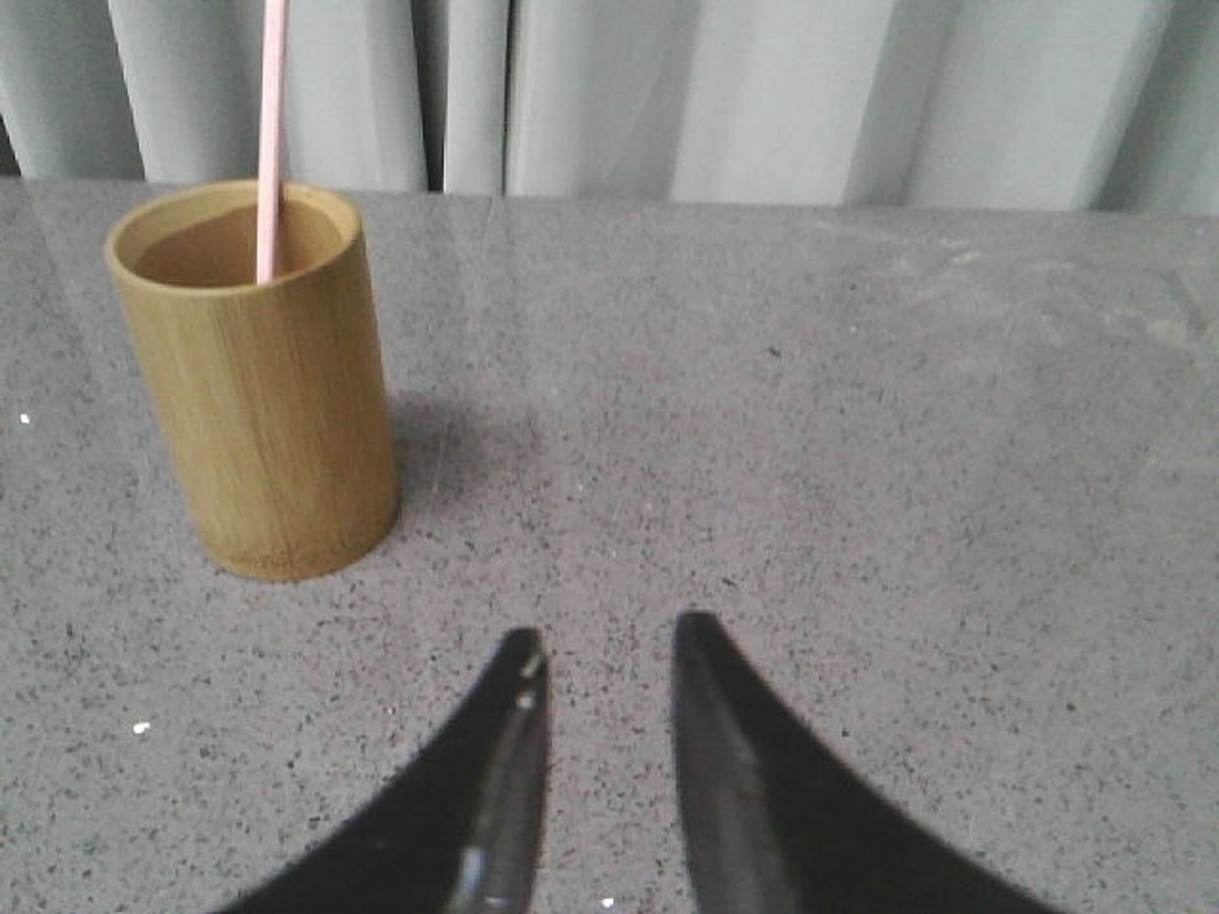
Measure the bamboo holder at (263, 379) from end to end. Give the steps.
Actual span ≈ 14.7 cm
Edge pixels: (216, 183), (336, 568)
Span in the image = √((336 - 216)² + (568 - 183)²) = 403 px
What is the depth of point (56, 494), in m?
0.394
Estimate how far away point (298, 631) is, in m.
0.342
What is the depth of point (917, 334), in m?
0.525
